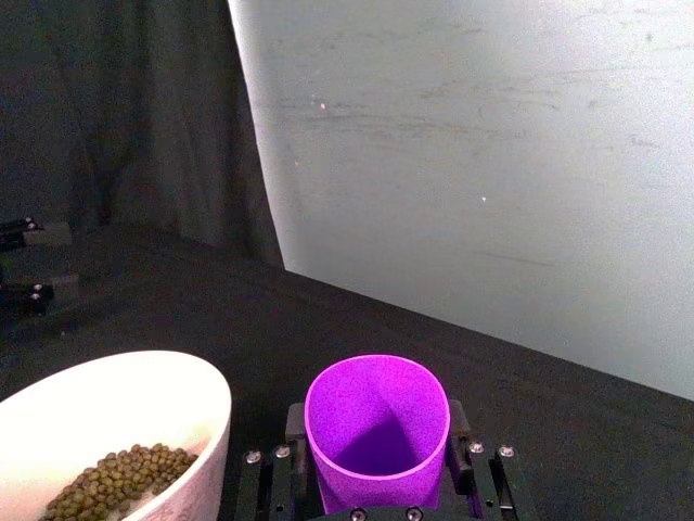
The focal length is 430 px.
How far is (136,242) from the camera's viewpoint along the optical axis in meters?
0.69

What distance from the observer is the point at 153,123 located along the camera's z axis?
80.6 centimetres

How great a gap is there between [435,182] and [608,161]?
0.25 m

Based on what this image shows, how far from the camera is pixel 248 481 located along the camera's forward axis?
12.8cm

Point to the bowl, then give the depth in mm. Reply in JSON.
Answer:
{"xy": [131, 368], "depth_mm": 262}

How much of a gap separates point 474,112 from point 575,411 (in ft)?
1.49

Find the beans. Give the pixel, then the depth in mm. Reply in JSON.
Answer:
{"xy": [110, 482], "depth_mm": 243}

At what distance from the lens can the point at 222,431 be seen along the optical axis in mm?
205

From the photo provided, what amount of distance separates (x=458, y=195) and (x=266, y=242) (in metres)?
0.40

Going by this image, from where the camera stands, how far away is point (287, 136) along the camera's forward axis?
34.46 inches

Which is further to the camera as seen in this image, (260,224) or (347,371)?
(260,224)

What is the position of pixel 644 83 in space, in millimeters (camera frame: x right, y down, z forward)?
(342, -204, 485)

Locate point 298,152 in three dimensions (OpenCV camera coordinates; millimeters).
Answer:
(-97, -222, 871)

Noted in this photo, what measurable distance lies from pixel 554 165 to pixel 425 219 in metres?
0.22

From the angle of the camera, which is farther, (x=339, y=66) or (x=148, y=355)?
(x=339, y=66)

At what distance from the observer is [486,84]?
1.949 feet

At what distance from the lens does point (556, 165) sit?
1.882 ft

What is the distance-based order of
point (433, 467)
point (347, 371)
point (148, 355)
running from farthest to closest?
point (148, 355), point (347, 371), point (433, 467)

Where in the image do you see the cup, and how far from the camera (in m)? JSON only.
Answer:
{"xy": [376, 421], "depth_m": 0.171}

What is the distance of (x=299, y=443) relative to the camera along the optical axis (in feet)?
0.47
